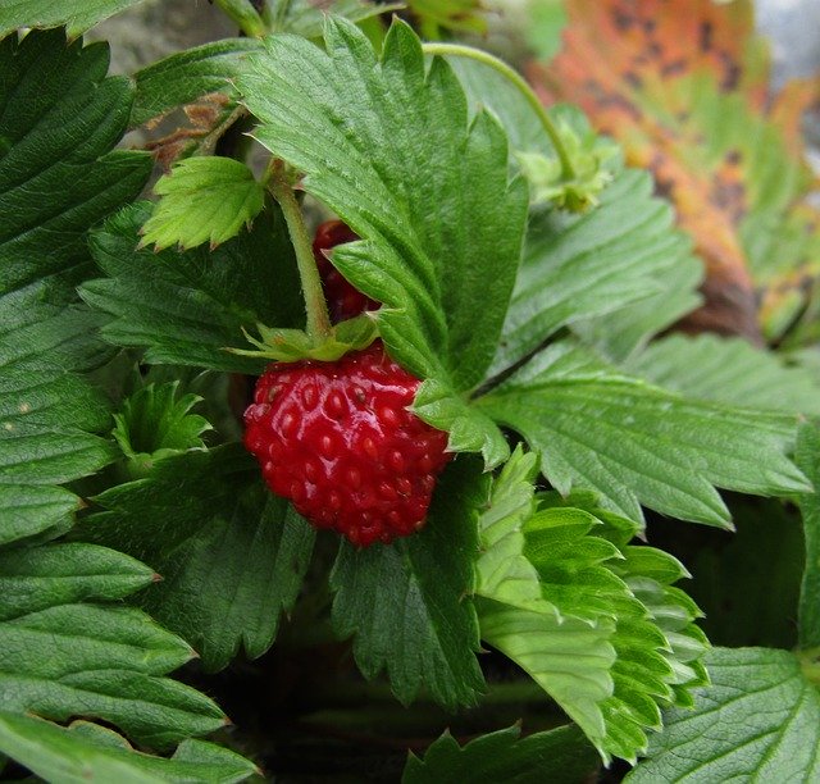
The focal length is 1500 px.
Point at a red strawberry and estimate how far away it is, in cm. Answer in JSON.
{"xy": [347, 443], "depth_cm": 9.7}
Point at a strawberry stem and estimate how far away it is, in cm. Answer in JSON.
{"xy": [301, 254], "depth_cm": 9.8}
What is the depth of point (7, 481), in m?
0.09
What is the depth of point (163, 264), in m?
0.10
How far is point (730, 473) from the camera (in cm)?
10.5
